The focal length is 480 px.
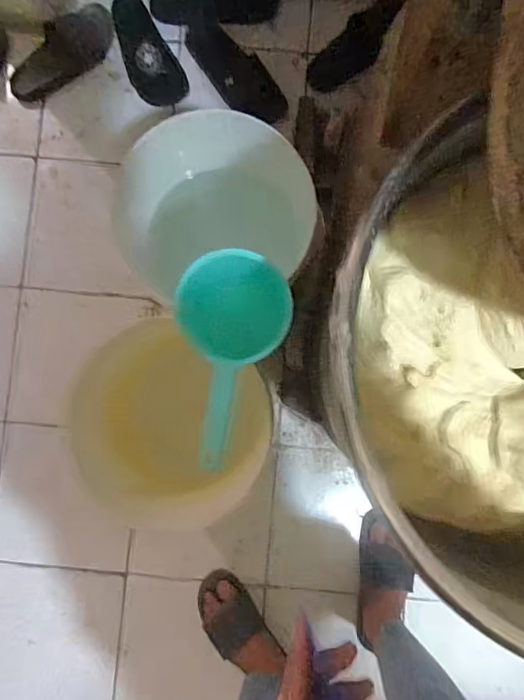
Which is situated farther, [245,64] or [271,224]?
[245,64]

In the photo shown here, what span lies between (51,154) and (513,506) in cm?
106.8

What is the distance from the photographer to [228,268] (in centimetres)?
58.2

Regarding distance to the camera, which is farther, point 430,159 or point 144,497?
point 144,497

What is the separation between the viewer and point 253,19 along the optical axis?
1.06m

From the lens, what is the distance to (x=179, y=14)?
41.23 inches

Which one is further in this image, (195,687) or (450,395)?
(195,687)

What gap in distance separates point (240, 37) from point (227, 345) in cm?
83.6

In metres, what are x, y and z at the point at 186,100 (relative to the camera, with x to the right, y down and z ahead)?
(-0.165, -0.542, 1.041)

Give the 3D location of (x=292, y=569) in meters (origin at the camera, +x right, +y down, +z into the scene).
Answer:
(0.067, 0.475, 1.051)

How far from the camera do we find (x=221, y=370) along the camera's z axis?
0.58m

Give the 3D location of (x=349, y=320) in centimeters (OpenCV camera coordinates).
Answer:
(7.0, -2.4, 38.5)

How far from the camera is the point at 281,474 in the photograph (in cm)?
105.0

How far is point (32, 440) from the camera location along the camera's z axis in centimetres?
107.2

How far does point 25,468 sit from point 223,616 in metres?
0.54

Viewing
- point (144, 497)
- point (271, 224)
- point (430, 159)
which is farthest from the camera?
point (144, 497)

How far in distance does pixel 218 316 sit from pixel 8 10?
0.86 metres

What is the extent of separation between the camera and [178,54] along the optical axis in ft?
3.45

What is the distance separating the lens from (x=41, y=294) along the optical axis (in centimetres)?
103.7

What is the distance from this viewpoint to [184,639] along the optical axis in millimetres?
1087

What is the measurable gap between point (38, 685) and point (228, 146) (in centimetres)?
129.0

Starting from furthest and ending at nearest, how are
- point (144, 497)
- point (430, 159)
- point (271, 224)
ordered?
point (144, 497) > point (271, 224) > point (430, 159)

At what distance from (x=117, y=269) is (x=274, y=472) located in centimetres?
56.3
